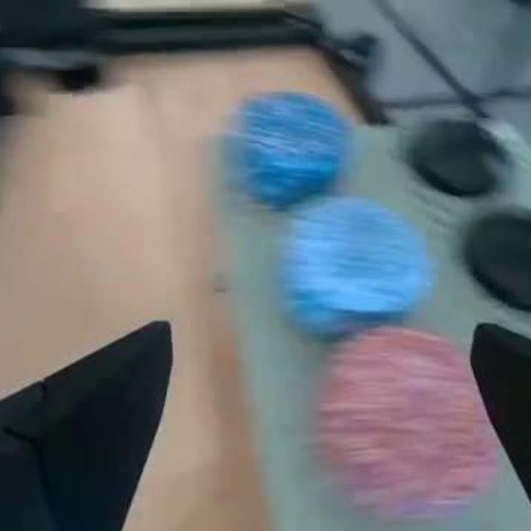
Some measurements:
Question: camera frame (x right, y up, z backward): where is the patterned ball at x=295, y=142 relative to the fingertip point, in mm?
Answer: (-4, 76, -123)

